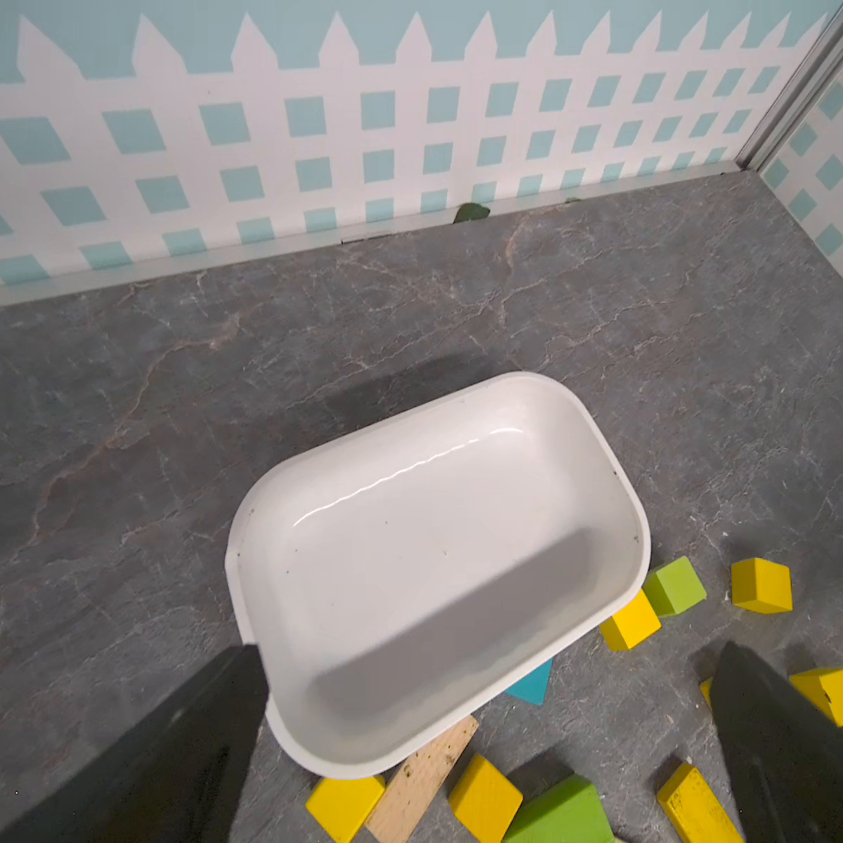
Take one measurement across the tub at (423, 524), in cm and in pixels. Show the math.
Physical span: about 16.6 cm
Edge pixels: (347, 434), (503, 691)
Apparent span = sqrt((503 - 347)^2 + (691 - 434)^2) = 301 px
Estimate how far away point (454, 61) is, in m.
0.396
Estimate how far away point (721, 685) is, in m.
0.094
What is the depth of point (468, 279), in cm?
45.5
